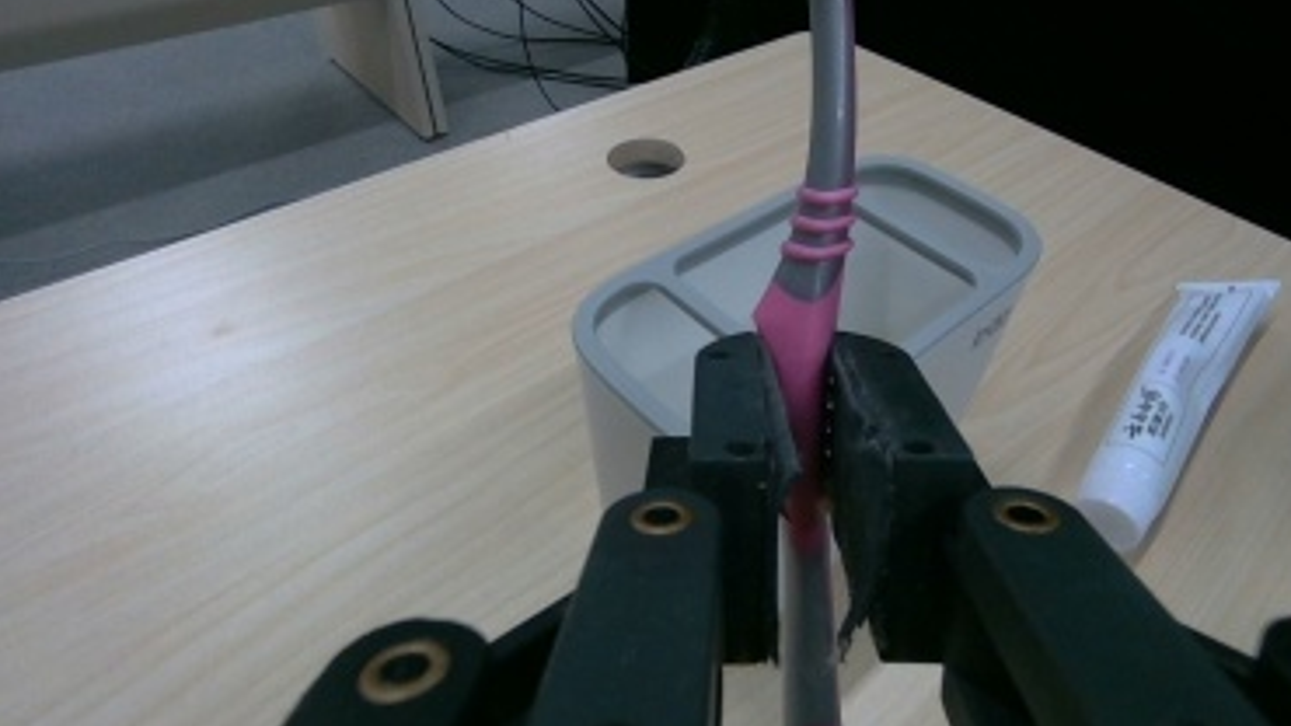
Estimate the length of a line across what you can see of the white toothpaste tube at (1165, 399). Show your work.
Physical size ~ 3.4 cm
Edge pixels: (1134, 383), (1205, 420)
Apparent size = sqrt((1205 - 1134)**2 + (420 - 383)**2) = 80 px
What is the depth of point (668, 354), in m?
0.224
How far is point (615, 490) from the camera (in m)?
0.232
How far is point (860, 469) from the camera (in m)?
0.086
